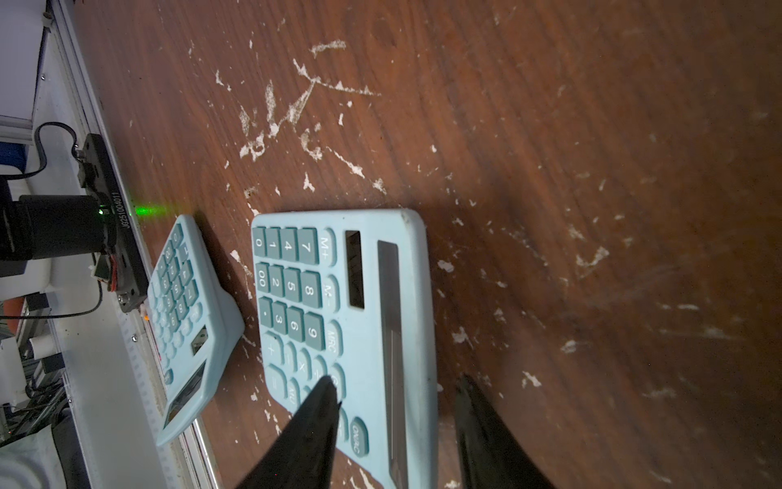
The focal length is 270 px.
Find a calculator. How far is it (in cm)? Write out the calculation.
Pixel: (343, 286)
Edge pixels: (337, 211), (355, 461)
Span in pixels = √((355 - 337)² + (461 - 211)²) = 251 px
Physical span ≈ 11.4 cm
Distance from the camera = focal length × physical span / span in pixels = 270 × 11.4 / 251 = 12.3 cm
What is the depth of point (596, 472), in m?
0.106
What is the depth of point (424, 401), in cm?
9.4
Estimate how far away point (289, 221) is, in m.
0.150
